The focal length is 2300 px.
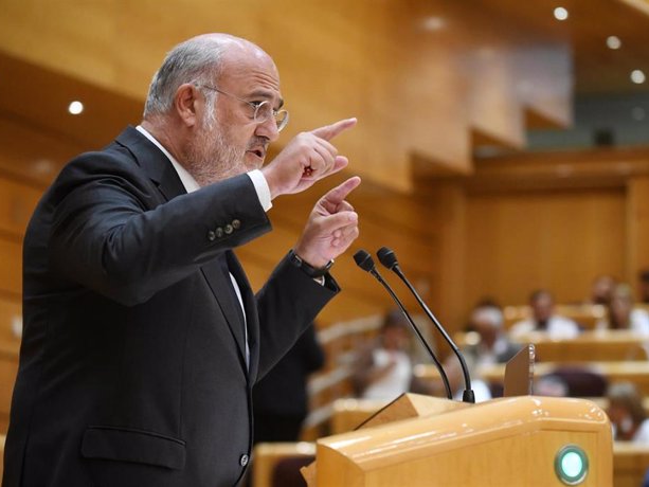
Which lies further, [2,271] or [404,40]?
[404,40]

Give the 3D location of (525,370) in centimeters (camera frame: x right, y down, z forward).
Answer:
(24, 15, 274)

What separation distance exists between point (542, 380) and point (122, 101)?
9.51 ft

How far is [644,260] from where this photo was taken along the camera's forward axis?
17593 millimetres

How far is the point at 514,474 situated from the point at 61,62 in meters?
4.25

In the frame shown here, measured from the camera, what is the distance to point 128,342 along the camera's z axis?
2.58 m

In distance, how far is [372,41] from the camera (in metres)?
9.24

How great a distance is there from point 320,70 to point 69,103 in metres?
2.32

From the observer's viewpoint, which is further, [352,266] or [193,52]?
[352,266]

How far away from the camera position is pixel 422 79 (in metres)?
10.8

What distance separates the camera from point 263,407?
353 inches

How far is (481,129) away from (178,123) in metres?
10.4

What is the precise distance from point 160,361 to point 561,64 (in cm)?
822

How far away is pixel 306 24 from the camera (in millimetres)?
7790

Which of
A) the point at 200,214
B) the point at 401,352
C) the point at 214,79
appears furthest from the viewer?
the point at 401,352

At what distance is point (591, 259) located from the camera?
1799 centimetres

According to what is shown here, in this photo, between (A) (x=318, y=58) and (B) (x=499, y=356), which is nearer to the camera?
(A) (x=318, y=58)

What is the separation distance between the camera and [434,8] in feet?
33.4

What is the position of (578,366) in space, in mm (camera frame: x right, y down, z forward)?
(1149, 558, 10407)

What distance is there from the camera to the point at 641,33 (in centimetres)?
642

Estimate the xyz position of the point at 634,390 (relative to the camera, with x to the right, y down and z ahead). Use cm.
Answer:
(118, 56, 875)

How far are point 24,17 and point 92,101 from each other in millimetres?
293

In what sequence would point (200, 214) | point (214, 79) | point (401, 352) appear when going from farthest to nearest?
point (401, 352) → point (214, 79) → point (200, 214)
